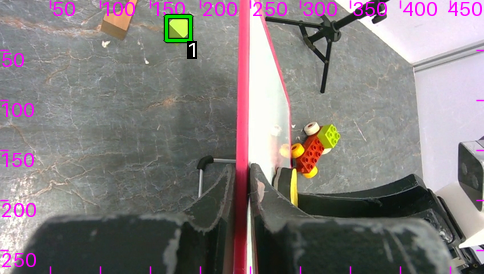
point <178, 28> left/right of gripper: left
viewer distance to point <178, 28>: 316 millimeters
